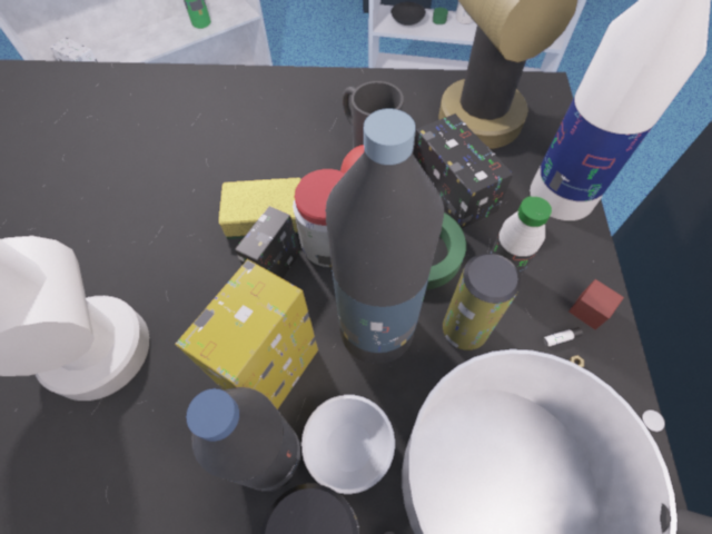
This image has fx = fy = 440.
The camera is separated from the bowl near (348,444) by 46.1 centimeters.
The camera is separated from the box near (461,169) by 55.1 centimeters.
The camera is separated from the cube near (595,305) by 50.2 centimeters.
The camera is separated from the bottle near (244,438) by 30.4 centimeters.
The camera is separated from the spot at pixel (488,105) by 63.1 centimeters.
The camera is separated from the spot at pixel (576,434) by 45.3 centimeters.
